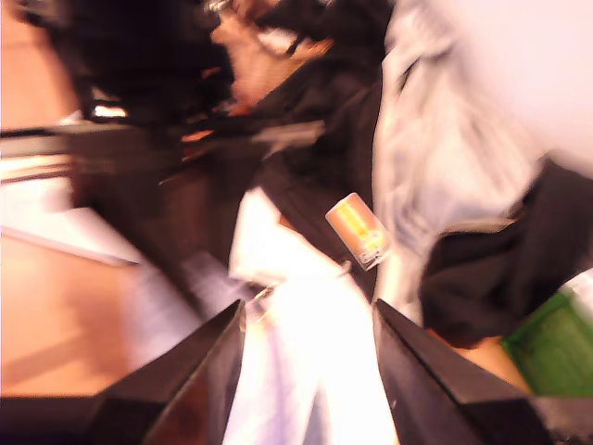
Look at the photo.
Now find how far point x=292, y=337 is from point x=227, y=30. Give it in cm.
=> 45.5
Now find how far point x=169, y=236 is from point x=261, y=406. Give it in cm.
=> 28.4
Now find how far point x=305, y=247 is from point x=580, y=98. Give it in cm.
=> 43.7
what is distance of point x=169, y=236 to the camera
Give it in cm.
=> 15.2
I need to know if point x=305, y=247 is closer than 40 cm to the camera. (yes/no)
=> no
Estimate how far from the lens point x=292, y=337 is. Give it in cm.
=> 43.9
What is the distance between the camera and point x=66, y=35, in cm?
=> 14.8
